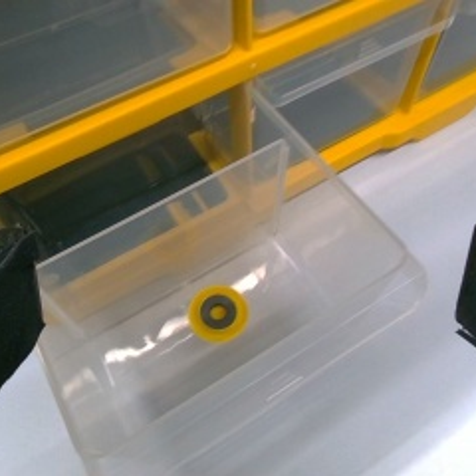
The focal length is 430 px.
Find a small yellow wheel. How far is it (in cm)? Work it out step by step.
Pixel: (219, 304)
Opposite edges: (189, 314), (246, 314)
Apparent span = 246 − 189 = 57 px
Actual span ≈ 3.0 cm
Distance = focal length × actual span / apparent span = 430 × 3.0 / 57 = 22.6 cm
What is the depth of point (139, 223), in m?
0.163
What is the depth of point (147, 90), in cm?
16.4
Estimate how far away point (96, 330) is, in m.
0.239
